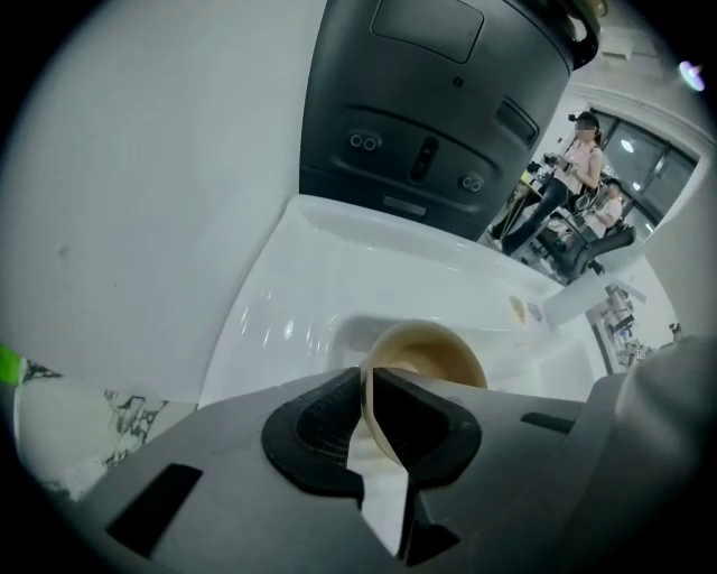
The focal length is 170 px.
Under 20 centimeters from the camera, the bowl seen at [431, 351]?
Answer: Yes.
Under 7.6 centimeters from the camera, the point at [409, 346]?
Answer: No.
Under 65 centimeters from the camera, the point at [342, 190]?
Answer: Yes.
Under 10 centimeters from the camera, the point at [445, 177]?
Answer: No.
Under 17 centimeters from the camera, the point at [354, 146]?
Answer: No.
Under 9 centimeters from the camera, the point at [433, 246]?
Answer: No.
